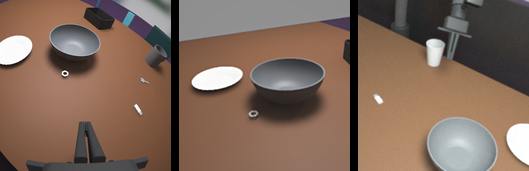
distance from camera to the bowl near (74, 42), in millimetres? Answer: about 427mm
The mug near (155, 56) is how far from the plate near (13, 49), in millimetres? Answer: about 614mm
Is the bin near (97, 20) more than 1000mm from where the picture was taken? True or false? Answer: false
Which object, the plug near (137, 109) or the mug near (155, 56), has more distance to the camera? Answer: the mug
Does the camera see the plate near (13, 49) from a shorter distance than the key near (143, 81)? True or false? Answer: true
Now find how far the key near (143, 81) is from the bin near (97, 20). Report lengths in millimetres. Answer: about 367mm
Under 200mm from the camera, pixel (128, 127)? True or false? Answer: false
